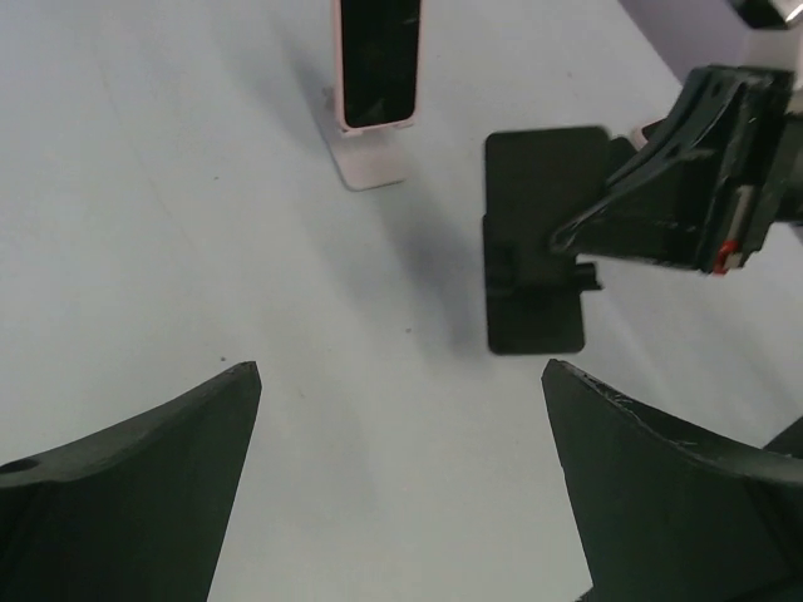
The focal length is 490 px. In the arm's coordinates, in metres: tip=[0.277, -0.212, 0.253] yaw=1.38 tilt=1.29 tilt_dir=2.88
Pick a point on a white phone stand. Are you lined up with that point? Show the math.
White phone stand: at (369, 159)
Where the gripper would land, going straight down: (319, 452)
Offset right in the image ≈ 0.029 m
Offset up in the image ≈ 0.272 m
Image right, in the arm's axes = (cos(yaw), sin(yaw)) = (cos(1.38), sin(1.38)) = (0.190, 0.982)
Image up, in the arm's axes = (-sin(yaw), cos(yaw)) = (-0.982, 0.190)
Move = offset right × image right + offset up × image up = 0.029 × (0.190, 0.982) + 0.272 × (-0.982, 0.190) = (-0.262, 0.080) m
Target = tip + move = (0.277, -0.212) + (-0.262, 0.080) = (0.015, -0.132) m
Distance to move = √((-0.262)² + 0.080²) = 0.274 m
Lined up (within 0.02 m)? 0.274 ≥ 0.02, so no
